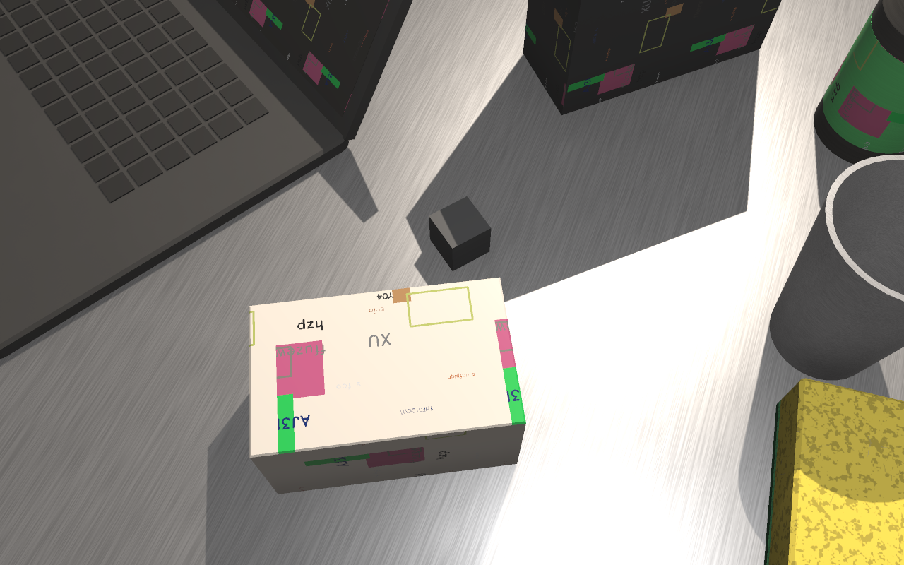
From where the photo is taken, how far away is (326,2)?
0.49m

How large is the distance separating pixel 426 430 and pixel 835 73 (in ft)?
1.27

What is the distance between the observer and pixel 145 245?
1.523ft

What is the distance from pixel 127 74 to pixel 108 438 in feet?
0.81

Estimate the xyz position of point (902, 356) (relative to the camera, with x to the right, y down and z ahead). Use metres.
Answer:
(0.247, 0.041, 0.441)

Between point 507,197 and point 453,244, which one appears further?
point 507,197

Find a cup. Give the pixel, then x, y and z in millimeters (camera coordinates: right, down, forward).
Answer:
(833, 292), at (173, 4, 364)

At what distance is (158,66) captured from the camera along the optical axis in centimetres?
53.1

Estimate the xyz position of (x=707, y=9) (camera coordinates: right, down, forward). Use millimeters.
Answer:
(156, -167, 491)

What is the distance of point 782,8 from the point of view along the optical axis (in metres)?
0.57

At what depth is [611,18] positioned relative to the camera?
1.518 ft

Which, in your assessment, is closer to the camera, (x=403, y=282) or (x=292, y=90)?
(x=403, y=282)

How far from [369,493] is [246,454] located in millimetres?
68

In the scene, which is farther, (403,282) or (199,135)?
(199,135)

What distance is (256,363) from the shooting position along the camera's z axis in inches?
14.60

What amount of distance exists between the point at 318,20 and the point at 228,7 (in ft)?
0.32

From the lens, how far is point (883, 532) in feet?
1.18

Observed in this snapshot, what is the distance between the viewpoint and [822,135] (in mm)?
510
